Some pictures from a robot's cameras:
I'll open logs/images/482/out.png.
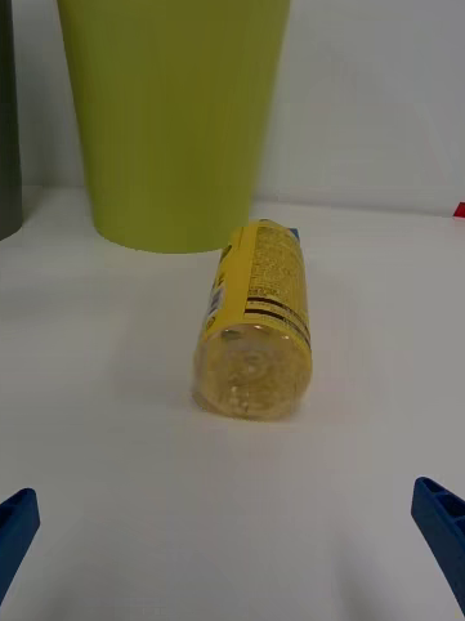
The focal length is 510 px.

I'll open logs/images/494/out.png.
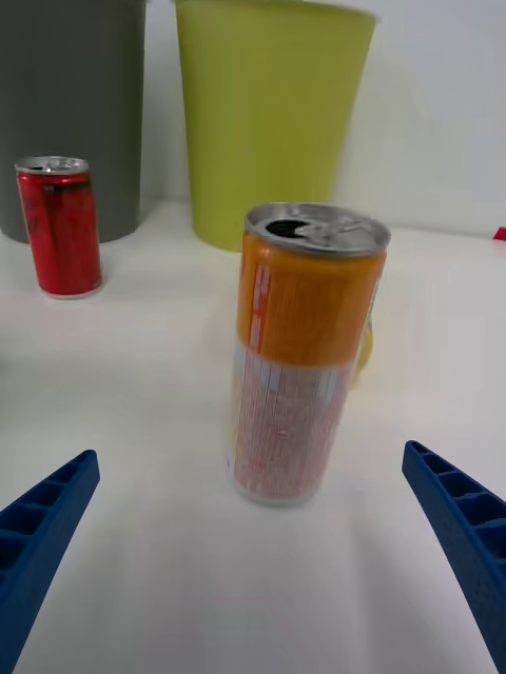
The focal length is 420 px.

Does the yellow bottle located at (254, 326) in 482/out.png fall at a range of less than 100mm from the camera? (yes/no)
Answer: No
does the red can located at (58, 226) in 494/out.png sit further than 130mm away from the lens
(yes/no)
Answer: Yes
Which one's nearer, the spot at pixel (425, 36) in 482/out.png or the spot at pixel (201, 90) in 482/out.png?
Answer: The nearer one is the spot at pixel (201, 90) in 482/out.png.
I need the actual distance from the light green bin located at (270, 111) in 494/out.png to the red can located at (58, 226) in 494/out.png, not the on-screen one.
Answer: Straight line: 216mm.
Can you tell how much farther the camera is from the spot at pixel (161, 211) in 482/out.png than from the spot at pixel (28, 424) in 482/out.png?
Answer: 184mm behind.
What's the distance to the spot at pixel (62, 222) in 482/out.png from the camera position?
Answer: Approximately 516mm.
